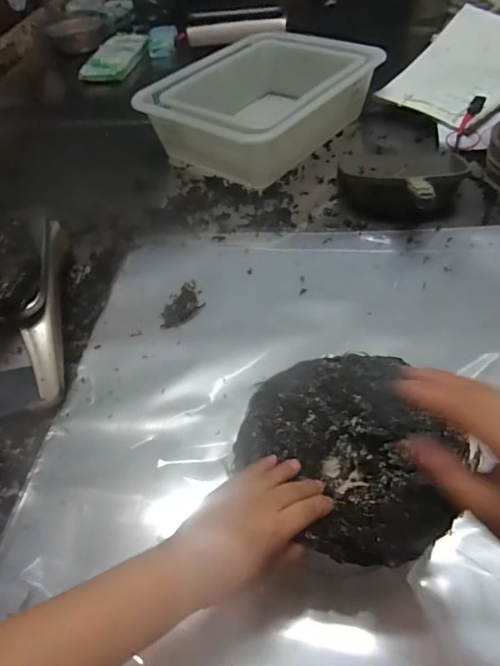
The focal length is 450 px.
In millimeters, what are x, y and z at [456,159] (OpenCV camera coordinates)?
(397, -333, 868)

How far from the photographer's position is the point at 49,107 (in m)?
1.260

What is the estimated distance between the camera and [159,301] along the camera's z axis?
66.4 centimetres

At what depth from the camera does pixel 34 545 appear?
0.468 metres

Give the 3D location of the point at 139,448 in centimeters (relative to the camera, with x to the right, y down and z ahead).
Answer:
(-12.7, 13.4, 52.1)

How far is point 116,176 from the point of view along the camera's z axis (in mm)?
903

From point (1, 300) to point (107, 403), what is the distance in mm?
173

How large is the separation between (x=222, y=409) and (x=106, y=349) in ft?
0.639

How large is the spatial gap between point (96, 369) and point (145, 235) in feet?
0.993

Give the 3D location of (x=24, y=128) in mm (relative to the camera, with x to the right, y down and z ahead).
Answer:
(-596, -542, 1194)

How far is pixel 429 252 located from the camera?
687 millimetres

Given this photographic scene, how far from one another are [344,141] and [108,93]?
0.739 meters

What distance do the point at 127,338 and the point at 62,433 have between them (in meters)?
0.152

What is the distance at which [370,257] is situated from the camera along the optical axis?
69.2 cm

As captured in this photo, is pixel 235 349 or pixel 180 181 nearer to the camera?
pixel 235 349

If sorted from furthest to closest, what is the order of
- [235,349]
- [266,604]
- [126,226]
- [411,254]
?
[126,226] → [411,254] → [235,349] → [266,604]

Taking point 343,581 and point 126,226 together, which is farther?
point 126,226

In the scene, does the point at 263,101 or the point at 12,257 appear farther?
the point at 263,101

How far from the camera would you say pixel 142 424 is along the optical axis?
1.781 ft

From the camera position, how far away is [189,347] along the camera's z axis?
0.615 m

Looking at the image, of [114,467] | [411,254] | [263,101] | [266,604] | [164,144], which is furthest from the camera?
[263,101]

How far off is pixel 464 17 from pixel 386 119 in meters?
0.274

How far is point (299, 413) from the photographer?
1.446 feet
